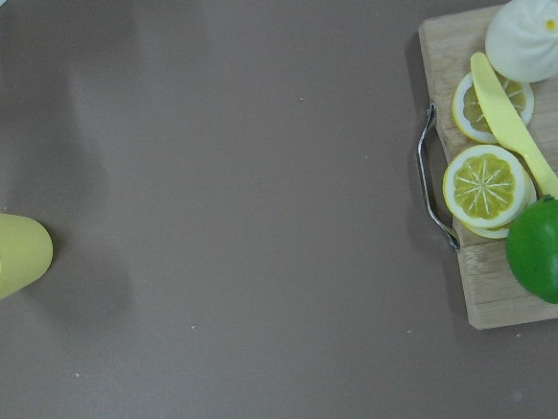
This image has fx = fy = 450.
Taking depth into account, what's the distance between the spot at [165, 254] and the spot at [359, 235]? Reply in plain English.
That's roughly 158 mm.
What's the distance to the spot at [204, 72] from the camera position? Reply in plain English.
360 mm.
Taking depth into account, what's the distance between the spot at [257, 55] and the spot at [250, 87]? Reply in plain English.
Roughly 26 mm.
what depth is the spot at [165, 254] at
Reply in plain English.
Roughly 364 mm from the viewpoint.
From the camera, how far is the spot at [295, 306]? Reply in plain English.
359 mm from the camera.
What's the spatial distance between the spot at [295, 306] and the spot at [204, 72]? Reply in plain English.
Just about 203 mm.
Could you check if the spot at [257, 55] is closer to the camera than 800 mm? (Y/N)
Y
